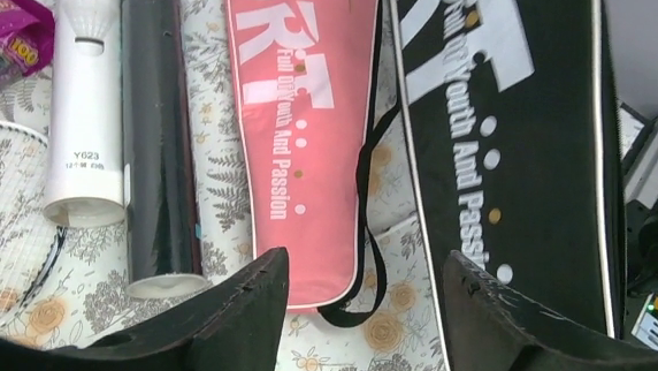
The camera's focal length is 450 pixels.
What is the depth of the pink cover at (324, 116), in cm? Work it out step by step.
Physical span: about 15.3 cm
Opposite edges: (238, 116), (373, 116)
Apparent span = 373 - 238 = 135 px
Depth = focal length * physical span / apparent span = 450 * 15.3 / 135 = 51.0 cm
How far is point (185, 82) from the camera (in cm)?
48.3
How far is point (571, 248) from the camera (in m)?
0.26
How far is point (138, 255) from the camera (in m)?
0.38
